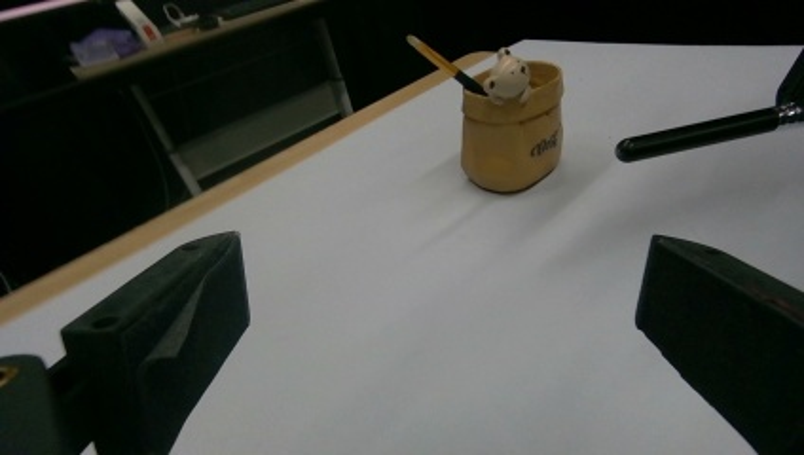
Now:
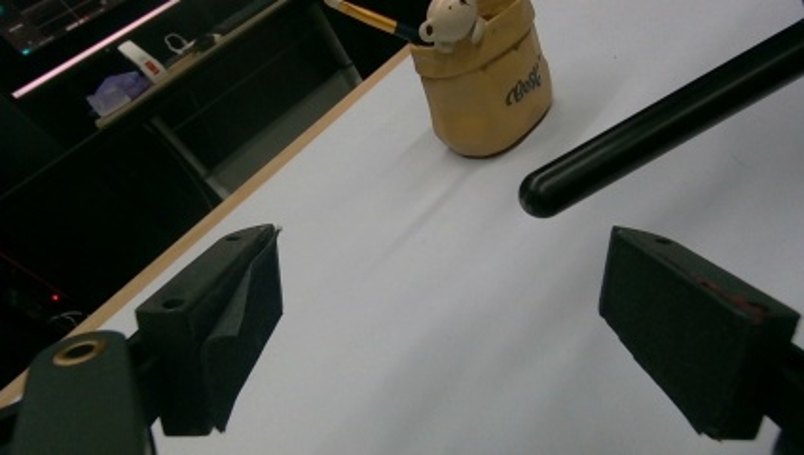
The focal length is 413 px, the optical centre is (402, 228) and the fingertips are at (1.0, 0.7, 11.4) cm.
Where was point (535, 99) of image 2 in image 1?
[550, 156]
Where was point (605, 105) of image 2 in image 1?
[602, 172]
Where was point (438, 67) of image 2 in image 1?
[486, 113]
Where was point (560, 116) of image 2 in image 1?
[564, 174]
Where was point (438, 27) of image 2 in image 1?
[499, 84]
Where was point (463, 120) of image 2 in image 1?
[493, 159]
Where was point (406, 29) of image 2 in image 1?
[463, 76]
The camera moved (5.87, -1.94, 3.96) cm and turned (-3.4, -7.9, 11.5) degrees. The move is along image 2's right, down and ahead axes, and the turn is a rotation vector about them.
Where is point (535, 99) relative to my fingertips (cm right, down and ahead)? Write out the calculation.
Match in image 1: (550, 156)
Lens distortion: small
Without the rotation = (550, 156) rotated by (3.4, 7.9, -11.5) degrees = (599, 89)
Parallax in x = 599 − 535 = 64 px
Pixels from centre = 599 − 402 = 197 px
Depth = (focal length × move right − pixels from centre × move ahead) / parallax = (413 × 5.87 − 197 × 3.96) / 64 = (2424.31 − 780.12) / 64 = 1644.19 / 64 = 25.7 cm
Right of the camera = (x − centre x) × depth / focal length = (535 − 402) × 25.7 / 413 = 8.3 cm
Down from the camera = (y − centre y) × depth / focal length = (99 − 228) × 25.7 / 413 = -8.0 cm
From the fingertips = (right, down, depth) − fingertips = (8.3, -8.0, 25.7) − (1.0, 0.7, 11.4) = (7.3, -8.7, 14.3) cm
Would the fingertips close on that exact spot? no
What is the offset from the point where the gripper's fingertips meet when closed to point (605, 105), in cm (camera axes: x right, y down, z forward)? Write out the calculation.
Match in image 1: (602, 172)
Lens distortion: small
Without the rotation = (602, 172) rotated by (3.4, 7.9, -11.5) degrees = (661, 93)
Parallax in x = 661 − 605 = 56 px
Pixels from centre = 661 − 402 = 259 px
Depth = (focal length × move right − pixels from centre × move ahead) / parallax = (413 × 5.87 − 259 × 3.96) / 56 = (2424.31 − 1025.64) / 56 = 1398.67 / 56 = 25.0 cm
Right of the camera ≈ 12.4 cm
Down from the camera ≈ -7.6 cm
From the fingertips = (right, down, depth) − fingertips = (12.4, -7.6, 25.0) − (1.0, 0.7, 11.4) = (11.4, -8.3, 13.6) cm
Would the fingertips close on that exact spot? no
